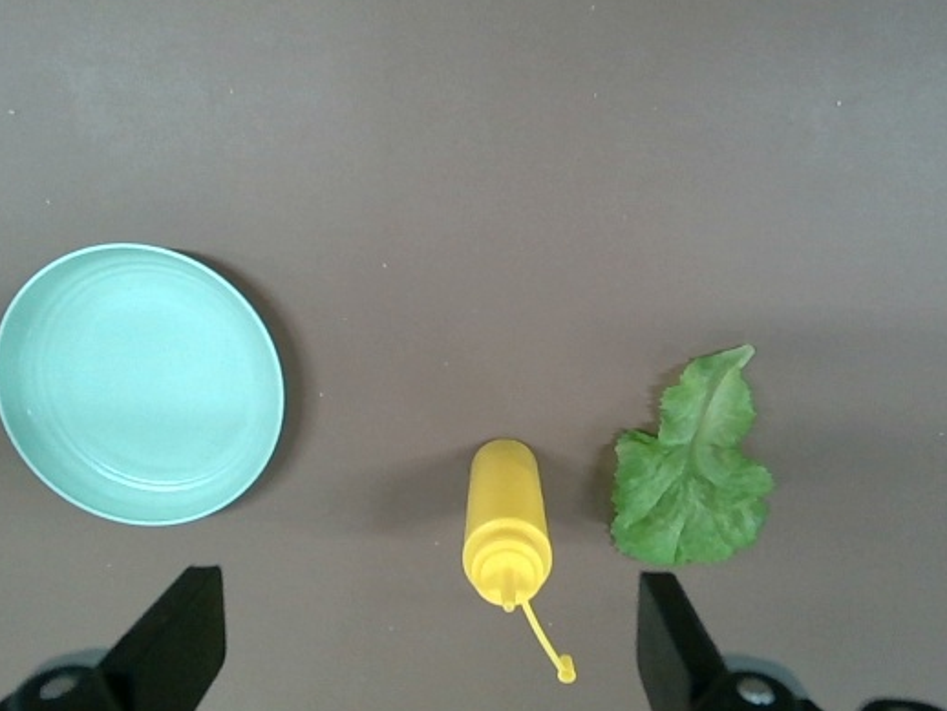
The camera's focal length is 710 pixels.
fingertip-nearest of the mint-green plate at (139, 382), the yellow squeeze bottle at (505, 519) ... yellow squeeze bottle
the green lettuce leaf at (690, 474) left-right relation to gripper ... right
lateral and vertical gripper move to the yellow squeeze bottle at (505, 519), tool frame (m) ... right: 0.024; down: 0.066
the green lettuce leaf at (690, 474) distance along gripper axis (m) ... 0.325
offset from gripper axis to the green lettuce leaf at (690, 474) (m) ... right: 0.159; down: 0.080
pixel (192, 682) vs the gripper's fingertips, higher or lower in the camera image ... lower
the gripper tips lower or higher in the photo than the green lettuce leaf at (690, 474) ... lower
